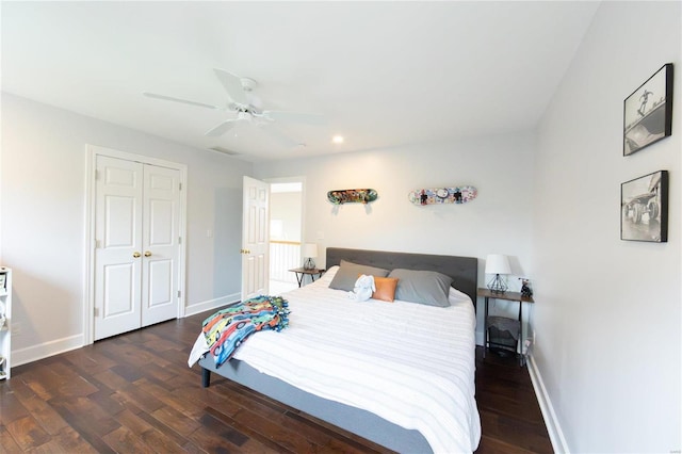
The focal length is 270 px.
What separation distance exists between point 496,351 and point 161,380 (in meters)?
3.36

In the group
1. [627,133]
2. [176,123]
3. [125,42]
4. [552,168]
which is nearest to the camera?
[627,133]

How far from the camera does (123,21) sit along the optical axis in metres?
1.57

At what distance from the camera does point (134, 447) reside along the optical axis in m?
1.70

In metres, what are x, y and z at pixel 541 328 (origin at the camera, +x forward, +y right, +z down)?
(2.45, 1.79, 0.91)

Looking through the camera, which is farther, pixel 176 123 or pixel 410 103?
pixel 176 123

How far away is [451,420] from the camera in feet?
4.40

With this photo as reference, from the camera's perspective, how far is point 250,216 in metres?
4.27

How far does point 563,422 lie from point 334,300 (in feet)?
6.43

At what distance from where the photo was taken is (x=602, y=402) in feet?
3.94

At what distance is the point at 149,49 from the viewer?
1.80 m

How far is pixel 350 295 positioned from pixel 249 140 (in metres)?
2.41

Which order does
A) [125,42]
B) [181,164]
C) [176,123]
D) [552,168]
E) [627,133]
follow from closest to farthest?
1. [627,133]
2. [125,42]
3. [552,168]
4. [176,123]
5. [181,164]

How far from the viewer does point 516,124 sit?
116 inches

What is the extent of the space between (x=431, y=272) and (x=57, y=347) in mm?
4085

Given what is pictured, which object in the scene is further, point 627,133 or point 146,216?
point 146,216

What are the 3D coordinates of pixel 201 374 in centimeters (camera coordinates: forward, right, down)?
(242, -123, 130)

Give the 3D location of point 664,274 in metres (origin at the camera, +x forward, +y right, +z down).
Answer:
(0.85, 1.01, 0.15)

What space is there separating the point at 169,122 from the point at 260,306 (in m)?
2.34

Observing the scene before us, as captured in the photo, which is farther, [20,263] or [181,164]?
[181,164]

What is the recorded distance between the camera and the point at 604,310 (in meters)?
1.24

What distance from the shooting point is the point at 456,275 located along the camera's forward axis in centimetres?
334

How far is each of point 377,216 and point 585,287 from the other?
8.61 ft
